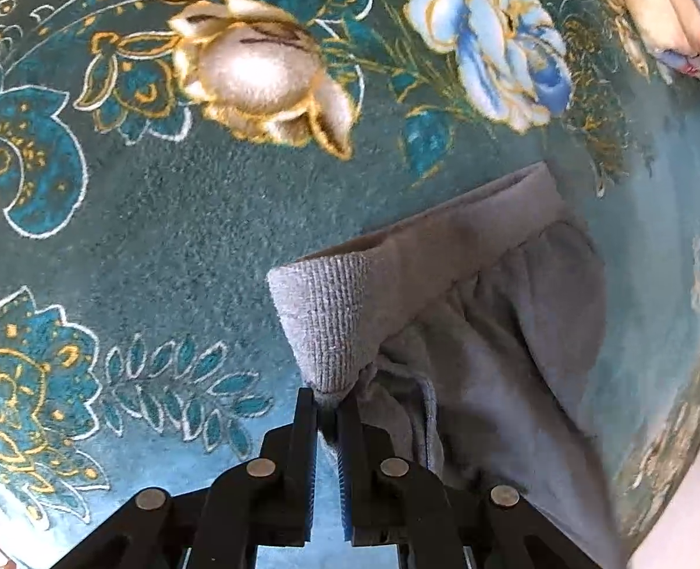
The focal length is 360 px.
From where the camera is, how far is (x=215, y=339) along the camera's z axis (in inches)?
7.82

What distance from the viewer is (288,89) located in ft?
0.65

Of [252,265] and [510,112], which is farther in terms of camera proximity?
[510,112]

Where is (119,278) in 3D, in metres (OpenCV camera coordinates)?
(-0.130, -0.005, 0.173)

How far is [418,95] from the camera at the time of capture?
0.23 metres

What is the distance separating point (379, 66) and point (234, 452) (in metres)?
0.28

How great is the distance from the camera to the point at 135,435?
0.594ft

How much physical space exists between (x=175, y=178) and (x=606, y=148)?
17.57 inches

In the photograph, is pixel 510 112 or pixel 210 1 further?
pixel 510 112

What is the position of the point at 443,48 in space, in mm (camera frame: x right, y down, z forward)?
(78, -187, 234)

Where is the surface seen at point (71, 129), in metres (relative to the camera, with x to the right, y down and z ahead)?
(-0.163, -0.096, 0.151)

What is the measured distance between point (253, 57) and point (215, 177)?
0.08m

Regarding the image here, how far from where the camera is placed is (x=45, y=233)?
15.3 cm

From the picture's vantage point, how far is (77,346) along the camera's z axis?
16.6 cm

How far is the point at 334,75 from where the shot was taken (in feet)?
0.68

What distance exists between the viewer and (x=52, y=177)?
5.94 inches

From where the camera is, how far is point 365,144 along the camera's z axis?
22.1 cm

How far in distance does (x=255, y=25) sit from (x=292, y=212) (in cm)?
13.2

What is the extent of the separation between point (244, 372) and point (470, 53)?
0.30 meters

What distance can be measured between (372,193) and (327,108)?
62 millimetres

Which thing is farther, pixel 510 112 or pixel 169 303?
pixel 510 112
